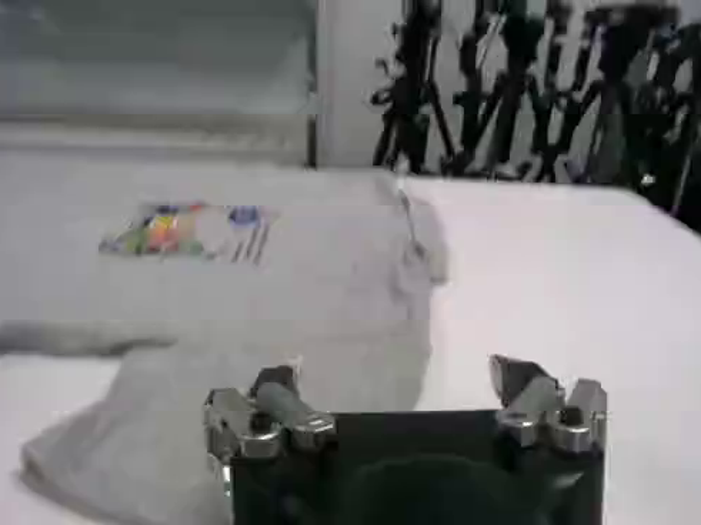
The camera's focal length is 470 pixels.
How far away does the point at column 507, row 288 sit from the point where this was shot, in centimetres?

44 centimetres.

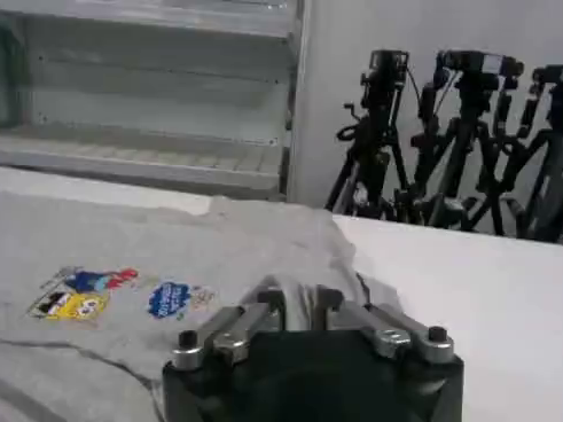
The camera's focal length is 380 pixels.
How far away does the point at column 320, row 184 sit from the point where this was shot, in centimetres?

150 centimetres.

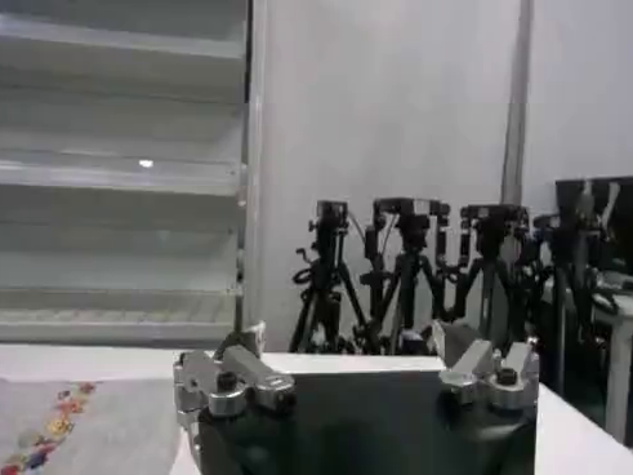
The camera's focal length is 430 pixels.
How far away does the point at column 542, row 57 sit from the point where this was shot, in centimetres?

179 centimetres.

